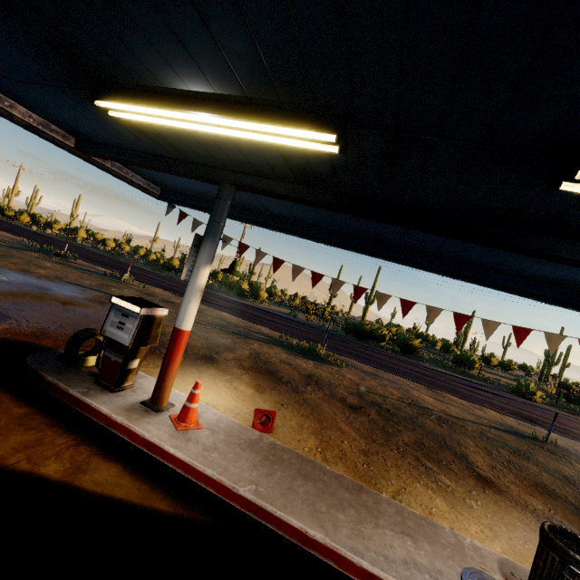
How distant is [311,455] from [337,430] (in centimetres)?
149

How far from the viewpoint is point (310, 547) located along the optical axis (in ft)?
10.8

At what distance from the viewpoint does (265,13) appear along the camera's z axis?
175cm

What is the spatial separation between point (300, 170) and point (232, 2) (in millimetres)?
2179

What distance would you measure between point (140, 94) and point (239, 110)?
1251 millimetres

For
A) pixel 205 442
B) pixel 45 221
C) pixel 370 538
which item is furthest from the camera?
pixel 45 221

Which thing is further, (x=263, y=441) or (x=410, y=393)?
(x=410, y=393)

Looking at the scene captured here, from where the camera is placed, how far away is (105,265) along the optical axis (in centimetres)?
2166

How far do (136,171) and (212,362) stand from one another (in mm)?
5255

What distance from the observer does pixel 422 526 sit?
13.3ft

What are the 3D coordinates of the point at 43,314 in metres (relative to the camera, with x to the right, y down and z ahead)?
(-6.69, 0.67, 7.85)

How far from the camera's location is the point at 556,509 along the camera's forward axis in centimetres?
598

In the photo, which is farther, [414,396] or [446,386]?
[446,386]

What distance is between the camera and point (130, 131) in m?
4.48

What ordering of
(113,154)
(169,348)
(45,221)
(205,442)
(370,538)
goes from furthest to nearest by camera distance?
(45,221) > (113,154) > (169,348) > (205,442) > (370,538)

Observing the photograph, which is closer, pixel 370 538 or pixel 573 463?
pixel 370 538

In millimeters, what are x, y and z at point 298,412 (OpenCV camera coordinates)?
(201, 2866, 6770)

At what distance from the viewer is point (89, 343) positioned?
7.01m

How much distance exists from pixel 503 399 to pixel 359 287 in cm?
1572

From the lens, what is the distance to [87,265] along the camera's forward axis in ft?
61.4

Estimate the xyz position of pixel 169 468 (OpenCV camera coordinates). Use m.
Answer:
(-1.59, 2.38, 3.85)

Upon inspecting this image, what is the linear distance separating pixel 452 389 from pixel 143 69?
54.2 ft

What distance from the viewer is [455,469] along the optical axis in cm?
630
